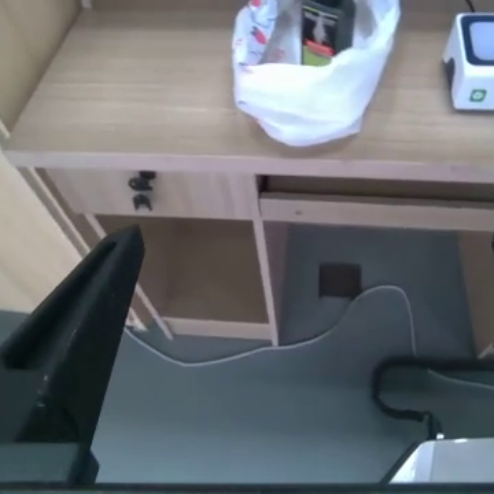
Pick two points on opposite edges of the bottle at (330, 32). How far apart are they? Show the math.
Physical span ~ 6.3 cm
Endpoints: (302, 32), (351, 32)
Span in the image = 351 - 302 = 49 px
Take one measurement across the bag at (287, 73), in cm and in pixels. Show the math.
Physical span ~ 17.8 cm
Endpoints: (233, 73), (380, 73)
Span in the image = 380 - 233 = 147 px
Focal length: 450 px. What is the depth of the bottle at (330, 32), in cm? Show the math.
Distance from the camera = focal length * physical span / span in the image = 450 * 6.3 / 49 = 57.9 cm
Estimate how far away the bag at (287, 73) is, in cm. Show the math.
Distance from the camera = focal length * physical span / span in the image = 450 * 17.8 / 147 = 54.5 cm
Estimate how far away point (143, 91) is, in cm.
61.9
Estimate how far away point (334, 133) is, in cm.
52.5
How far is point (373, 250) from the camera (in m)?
1.310
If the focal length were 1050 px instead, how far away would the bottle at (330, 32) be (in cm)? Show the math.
Distance from the camera = focal length * physical span / span in the image = 1050 * 6.3 / 49 = 135.0 cm
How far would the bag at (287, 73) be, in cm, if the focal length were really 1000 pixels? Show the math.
Distance from the camera = focal length * physical span / span in the image = 1000 * 17.8 / 147 = 121.1 cm
